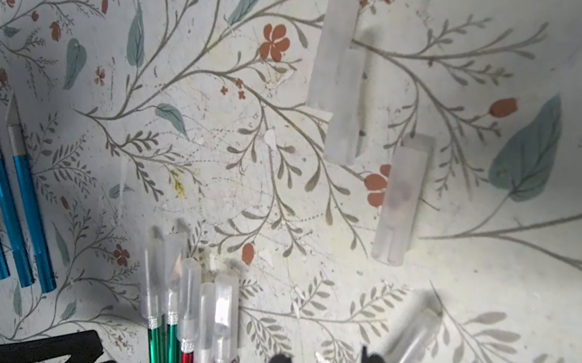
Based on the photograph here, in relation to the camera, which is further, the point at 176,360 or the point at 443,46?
the point at 176,360

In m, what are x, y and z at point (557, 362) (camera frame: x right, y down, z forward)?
(0.089, 0.056, 0.124)

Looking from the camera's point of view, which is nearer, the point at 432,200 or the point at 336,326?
the point at 432,200

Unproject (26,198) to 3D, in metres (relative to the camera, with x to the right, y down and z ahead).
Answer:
(-0.185, 0.010, 0.295)

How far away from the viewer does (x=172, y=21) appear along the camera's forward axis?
0.643 ft

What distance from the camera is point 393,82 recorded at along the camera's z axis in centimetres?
13.8

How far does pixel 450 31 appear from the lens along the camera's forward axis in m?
0.124

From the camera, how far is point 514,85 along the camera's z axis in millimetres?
116

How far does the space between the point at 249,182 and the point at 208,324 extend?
70 millimetres

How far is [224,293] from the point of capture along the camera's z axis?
193 mm

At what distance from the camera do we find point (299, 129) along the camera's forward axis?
6.50 inches

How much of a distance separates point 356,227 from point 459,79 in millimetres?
67

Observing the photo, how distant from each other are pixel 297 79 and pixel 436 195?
0.235 feet

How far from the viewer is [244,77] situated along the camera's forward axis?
0.177 meters

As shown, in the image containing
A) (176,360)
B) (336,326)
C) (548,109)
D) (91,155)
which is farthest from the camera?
(91,155)

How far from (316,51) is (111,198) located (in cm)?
16.3

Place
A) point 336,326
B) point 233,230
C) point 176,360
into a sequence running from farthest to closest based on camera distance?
point 176,360, point 233,230, point 336,326

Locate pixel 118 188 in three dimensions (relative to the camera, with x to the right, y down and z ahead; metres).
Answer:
(-0.102, 0.003, 0.244)

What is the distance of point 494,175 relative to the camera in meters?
0.124

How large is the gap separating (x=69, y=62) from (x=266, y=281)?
0.586 ft

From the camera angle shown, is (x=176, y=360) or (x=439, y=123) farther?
(x=176, y=360)

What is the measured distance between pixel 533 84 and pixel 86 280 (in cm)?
28.5

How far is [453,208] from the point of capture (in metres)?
0.134
